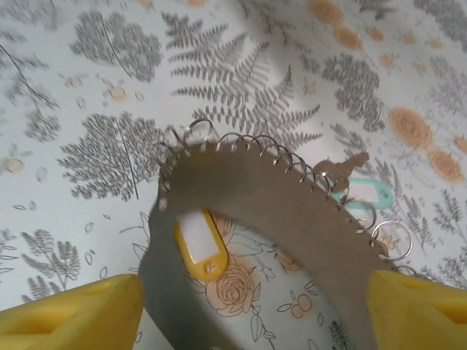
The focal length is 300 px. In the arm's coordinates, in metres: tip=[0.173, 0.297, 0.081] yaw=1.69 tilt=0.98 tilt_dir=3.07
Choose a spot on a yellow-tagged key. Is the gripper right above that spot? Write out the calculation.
Yellow-tagged key: pixel (204, 253)
Going straight down, the gripper lands at: (216, 308)
Error right in the picture ≈ -0.009 m
Error up in the picture ≈ 0.026 m
Picture right, in the arm's axes = (cos(yaw), sin(yaw)) = (cos(1.69), sin(1.69)) = (-0.119, 0.993)
Picture up, in the arm's axes = (-sin(yaw), cos(yaw)) = (-0.993, -0.119)
Move = error right × picture right + error up × picture up = -0.009 × (-0.119, 0.993) + 0.026 × (-0.993, -0.119) = (-0.025, -0.012) m
Target = tip + move = (0.173, 0.297) + (-0.025, -0.012) = (0.148, 0.285) m
Distance to move = √((-0.025)² + (-0.012)²) = 0.028 m
Lined up (within 0.02 m)? 0.028 ≥ 0.02, so no
